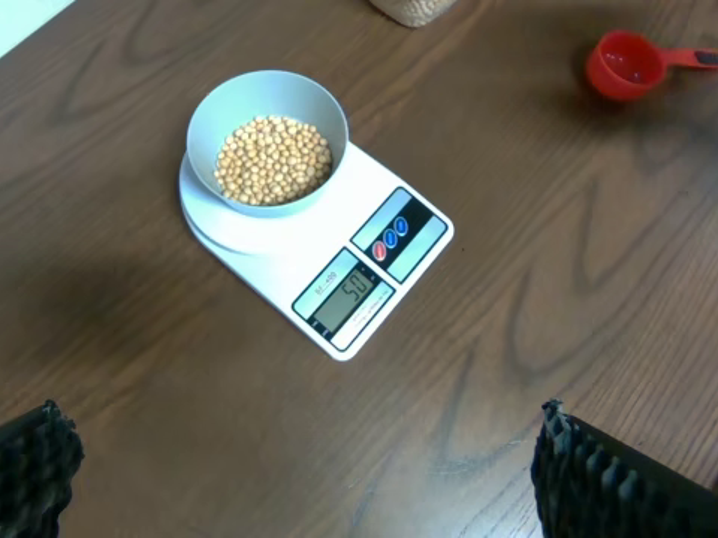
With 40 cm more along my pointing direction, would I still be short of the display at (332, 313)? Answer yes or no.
No.

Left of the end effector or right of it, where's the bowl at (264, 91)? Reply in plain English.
To grasp the bowl at (264, 91), the jaws have to slide left.

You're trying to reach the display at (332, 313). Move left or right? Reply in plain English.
Relative to the gripper, the display at (332, 313) is on the right.

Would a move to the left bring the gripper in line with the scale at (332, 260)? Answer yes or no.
No.

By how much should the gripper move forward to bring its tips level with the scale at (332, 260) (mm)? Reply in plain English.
The approach-axis offset between the TCP and the scale at (332, 260) is 289 mm.

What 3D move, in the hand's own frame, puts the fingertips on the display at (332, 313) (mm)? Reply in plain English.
Measured from the fingertips in the gripper's own frame, the display at (332, 313) lies 20 mm right, 129 mm down and 261 mm forward.

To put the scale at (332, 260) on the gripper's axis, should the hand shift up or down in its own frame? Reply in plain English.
For pointing at the scale at (332, 260), the required vertical shift in the end effector's frame is down.

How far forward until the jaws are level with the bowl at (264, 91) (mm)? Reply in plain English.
Moving straight along its axis, the tool tip reaches the level of the bowl at (264, 91) after 347 mm.

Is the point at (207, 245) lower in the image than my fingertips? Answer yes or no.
No.

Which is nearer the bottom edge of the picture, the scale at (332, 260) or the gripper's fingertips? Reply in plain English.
The gripper's fingertips are closer to the bottom edge than the scale at (332, 260).

